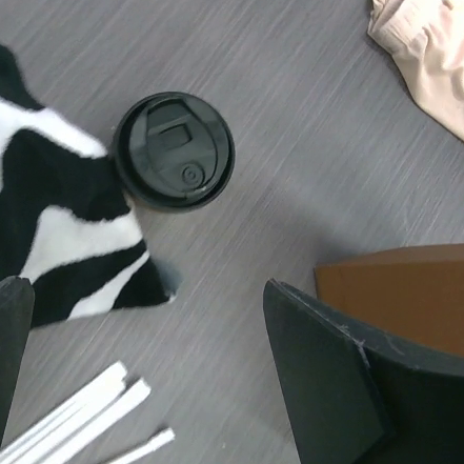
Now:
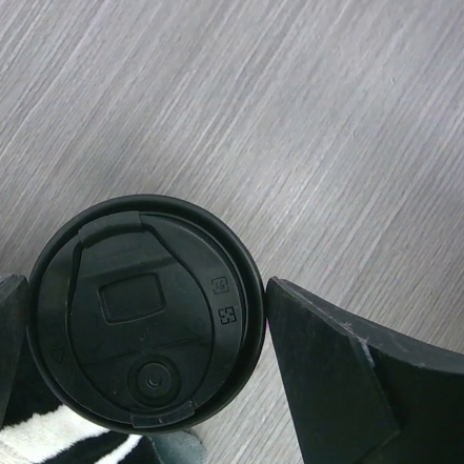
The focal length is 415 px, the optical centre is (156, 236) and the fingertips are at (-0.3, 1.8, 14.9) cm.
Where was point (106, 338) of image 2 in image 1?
[166, 156]
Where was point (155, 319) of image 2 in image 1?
[188, 146]
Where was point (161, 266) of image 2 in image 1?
[188, 120]
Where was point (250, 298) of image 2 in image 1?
[230, 150]
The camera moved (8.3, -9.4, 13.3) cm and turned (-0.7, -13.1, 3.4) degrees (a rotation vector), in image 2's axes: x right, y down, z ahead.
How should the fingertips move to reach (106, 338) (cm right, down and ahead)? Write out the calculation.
Match in image 1: (166, 156)
Lens distortion: small
Corrected for the turn = (166, 156) rotated by (0.7, 13.1, -3.4) degrees = (258, 145)
Parallax in y = 145 - 338 = -193 px
Pixels from centre = 145 - 236 = -91 px
Depth = (focal length * move down - pixels from centre * move ahead) / parallax = (415 * (-9.4) - (-91) * 13.3) / (-193) = (-3901 - (-1210.3)) / (-193) = -2690.7 / (-193) = 13.9 cm
Right of the camera = (x - centre x) * depth / focal length = (106 - 156) * 13.9 / 415 = -1.7 cm
Down from the camera = (y - centre y) * depth / focal length = (338 - 236) * 13.9 / 415 = 3.4 cm
Offset = (right, down, depth) - fingertips = (-1.7, 3.4, 13.9) - (-0.3, 1.8, 14.9) = (-1.4, 1.6, -1.0) cm
Between the fingers? yes
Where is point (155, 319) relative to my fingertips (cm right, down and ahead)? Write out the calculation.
Match in image 1: (188, 146)
Lens distortion: small
Corrected for the turn = (188, 146) rotated by (0.7, 13.1, -3.4) degrees = (281, 132)
Parallax in y = 132 - 319 = -187 px
Pixels from centre = 132 - 236 = -104 px
Depth = (focal length * move down - pixels from centre * move ahead) / parallax = (415 * (-9.4) - (-104) * 13.3) / (-187) = (-3901 - (-1383.2)) / (-187) = -2517.8 / (-187) = 13.5 cm
Right of the camera = (x - centre x) * depth / focal length = (155 - 156) * 13.5 / 415 = 0.0 cm
Down from the camera = (y - centre y) * depth / focal length = (319 - 236) * 13.5 / 415 = 2.7 cm
Offset = (right, down, depth) - fingertips = (0.0, 2.7, 13.5) - (-0.3, 1.8, 14.9) = (0.3, 0.9, -1.4) cm
Between the fingers? yes
